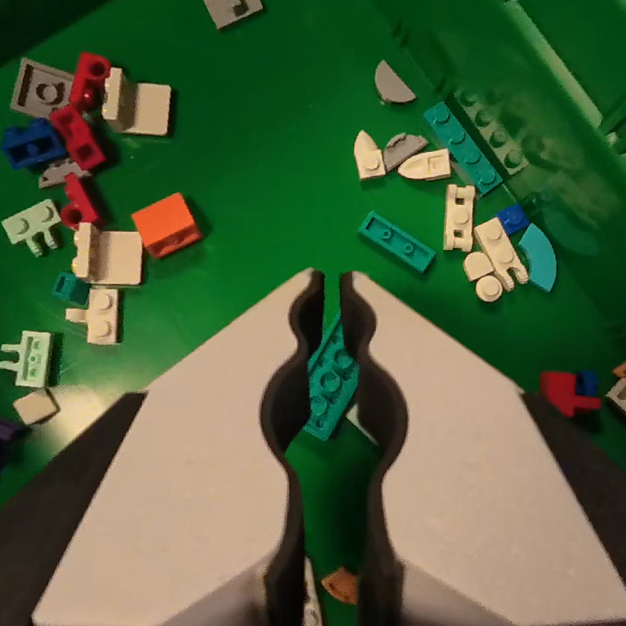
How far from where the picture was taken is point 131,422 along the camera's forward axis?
0.297 ft

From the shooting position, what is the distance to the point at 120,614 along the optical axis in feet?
0.21

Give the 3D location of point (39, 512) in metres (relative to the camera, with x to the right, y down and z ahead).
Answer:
(-0.033, 0.025, 0.077)

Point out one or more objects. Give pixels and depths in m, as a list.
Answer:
- teal lego plate [332,383]: 0.184 m
- orange brick [166,224]: 0.187 m
- long teal plate [462,146]: 0.194 m
- green bin [601,18]: 0.132 m

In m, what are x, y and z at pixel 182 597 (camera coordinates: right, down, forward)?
(-0.014, 0.031, 0.066)

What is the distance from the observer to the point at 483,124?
0.19m

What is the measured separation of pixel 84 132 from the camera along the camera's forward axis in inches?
7.52

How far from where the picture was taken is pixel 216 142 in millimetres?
199

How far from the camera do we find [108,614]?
0.06m

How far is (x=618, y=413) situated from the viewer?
187 mm

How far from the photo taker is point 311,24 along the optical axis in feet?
0.67

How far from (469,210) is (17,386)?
14.7 cm
